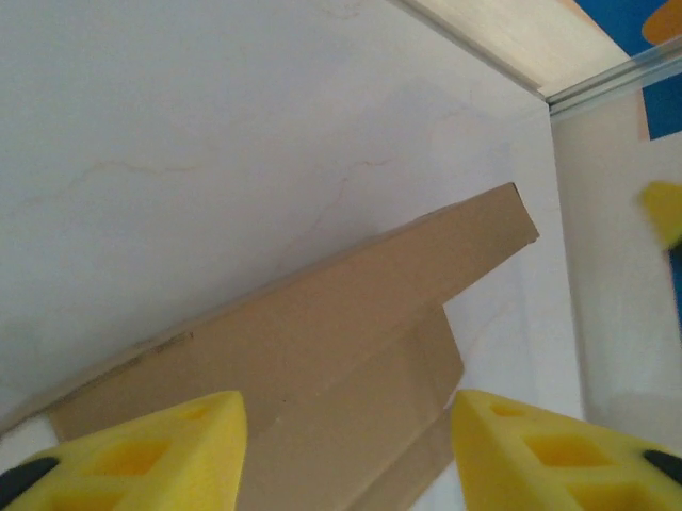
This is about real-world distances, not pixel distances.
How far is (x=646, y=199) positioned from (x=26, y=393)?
1.222ft

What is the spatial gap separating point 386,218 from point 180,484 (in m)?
0.41

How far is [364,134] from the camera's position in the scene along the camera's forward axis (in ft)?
1.51

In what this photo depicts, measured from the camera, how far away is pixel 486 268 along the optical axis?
0.28 meters

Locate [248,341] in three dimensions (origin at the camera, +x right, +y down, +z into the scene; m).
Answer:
(-0.039, 0.036, 0.174)

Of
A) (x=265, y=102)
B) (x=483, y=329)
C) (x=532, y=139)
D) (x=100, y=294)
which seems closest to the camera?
(x=100, y=294)

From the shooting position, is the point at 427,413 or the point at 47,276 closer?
the point at 47,276

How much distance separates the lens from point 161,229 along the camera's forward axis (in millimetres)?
313

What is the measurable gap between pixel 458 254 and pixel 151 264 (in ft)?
0.71

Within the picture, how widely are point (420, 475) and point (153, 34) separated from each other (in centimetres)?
47.5

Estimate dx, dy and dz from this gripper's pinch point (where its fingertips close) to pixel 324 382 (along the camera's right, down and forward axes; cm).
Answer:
(-0.9, 2.2, 9.3)

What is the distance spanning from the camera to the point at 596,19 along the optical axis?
2.003 ft

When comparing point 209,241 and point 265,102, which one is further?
point 265,102

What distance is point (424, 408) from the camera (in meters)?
0.45

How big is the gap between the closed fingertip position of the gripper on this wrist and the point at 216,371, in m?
0.09

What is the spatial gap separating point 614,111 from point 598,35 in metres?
0.16

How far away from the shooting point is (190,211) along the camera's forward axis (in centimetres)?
32.9

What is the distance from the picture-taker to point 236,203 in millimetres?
354

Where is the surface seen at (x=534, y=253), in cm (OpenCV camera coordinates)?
(29.9, -0.2, 64.8)

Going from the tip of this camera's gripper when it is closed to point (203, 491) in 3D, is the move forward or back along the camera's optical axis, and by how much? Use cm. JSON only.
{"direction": "back", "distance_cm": 2.4}

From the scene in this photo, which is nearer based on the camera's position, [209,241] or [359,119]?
[209,241]

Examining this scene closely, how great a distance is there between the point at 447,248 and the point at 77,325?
0.24 metres

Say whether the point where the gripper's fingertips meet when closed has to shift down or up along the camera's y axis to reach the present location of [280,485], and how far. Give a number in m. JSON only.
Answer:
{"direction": "down", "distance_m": 0.152}

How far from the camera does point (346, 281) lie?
0.689 feet

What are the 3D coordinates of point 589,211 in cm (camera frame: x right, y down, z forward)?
(44.8, -7.9, 75.1)

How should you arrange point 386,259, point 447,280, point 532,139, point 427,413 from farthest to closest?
point 532,139
point 427,413
point 447,280
point 386,259

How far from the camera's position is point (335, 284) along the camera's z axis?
8.07 inches
